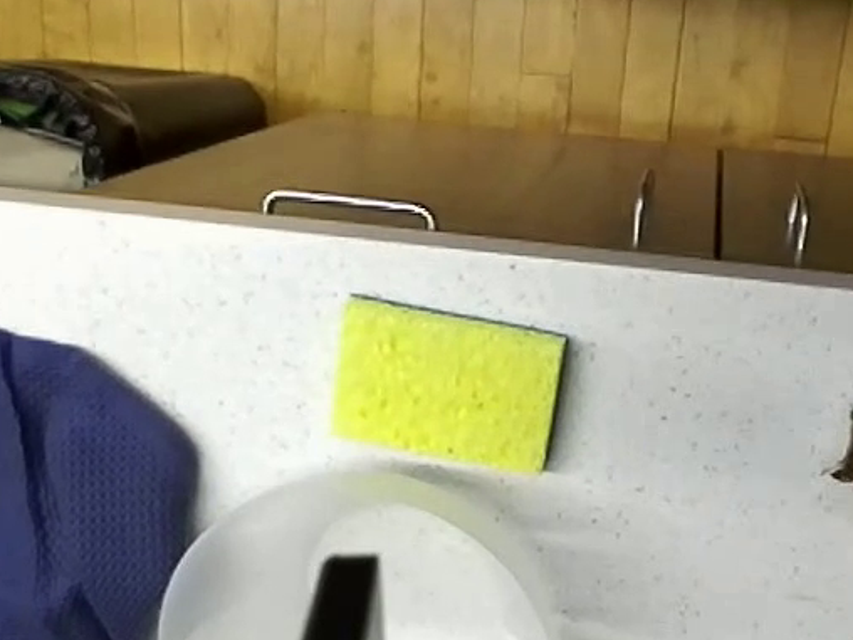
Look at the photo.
> narrower than 1.7 inches, the yellow sponge?
nope
> How far is it from the yellow sponge near (445, 377) over to the blue cloth near (20, 583)?
10.0 inches
> what length is the yellow sponge
4.3 inches
